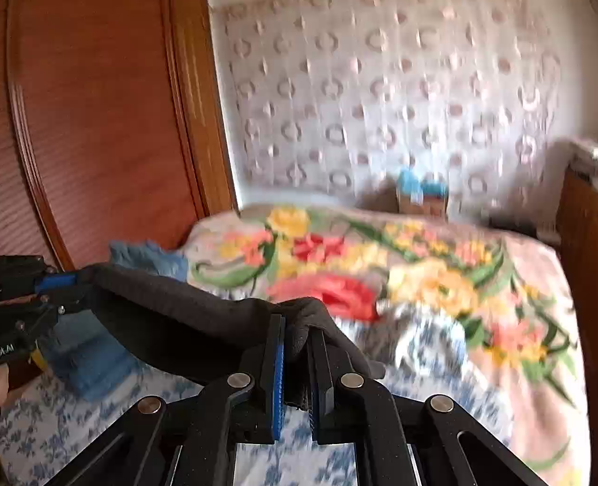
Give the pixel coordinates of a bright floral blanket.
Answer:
(413, 270)

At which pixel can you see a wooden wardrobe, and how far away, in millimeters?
(83,109), 690 millimeters

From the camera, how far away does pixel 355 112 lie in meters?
1.725

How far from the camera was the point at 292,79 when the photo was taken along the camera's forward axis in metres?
1.763

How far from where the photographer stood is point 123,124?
85.1 centimetres

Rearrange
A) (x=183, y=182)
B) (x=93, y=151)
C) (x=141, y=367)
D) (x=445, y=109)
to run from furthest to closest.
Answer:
(x=445, y=109), (x=183, y=182), (x=93, y=151), (x=141, y=367)

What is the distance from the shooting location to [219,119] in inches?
82.35

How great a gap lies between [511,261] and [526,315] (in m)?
0.301

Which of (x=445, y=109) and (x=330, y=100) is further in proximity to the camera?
(x=330, y=100)

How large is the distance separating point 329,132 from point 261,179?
680mm

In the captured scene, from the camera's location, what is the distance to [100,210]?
82.6cm

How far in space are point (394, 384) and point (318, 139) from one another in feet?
5.919

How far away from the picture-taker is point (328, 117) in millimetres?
1806

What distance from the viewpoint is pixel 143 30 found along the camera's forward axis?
0.802m

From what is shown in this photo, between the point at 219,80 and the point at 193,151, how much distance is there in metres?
1.143

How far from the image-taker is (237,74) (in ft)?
6.164

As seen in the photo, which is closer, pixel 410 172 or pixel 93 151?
pixel 93 151

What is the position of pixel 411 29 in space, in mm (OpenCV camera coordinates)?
(664, -1260, 1315)

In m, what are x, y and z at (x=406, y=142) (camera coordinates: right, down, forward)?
(0.670, -0.632, 1.694)

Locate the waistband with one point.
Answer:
(183, 298)
